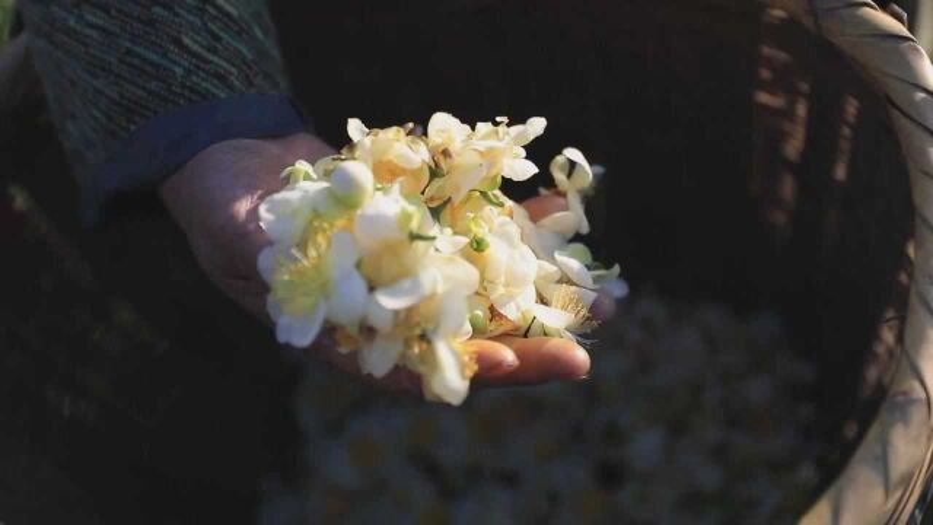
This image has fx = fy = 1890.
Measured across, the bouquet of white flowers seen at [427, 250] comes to 11.9 centimetres.
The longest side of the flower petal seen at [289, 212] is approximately 2.4 centimetres.
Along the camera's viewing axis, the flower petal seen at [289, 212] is 62.9 centimetres out.
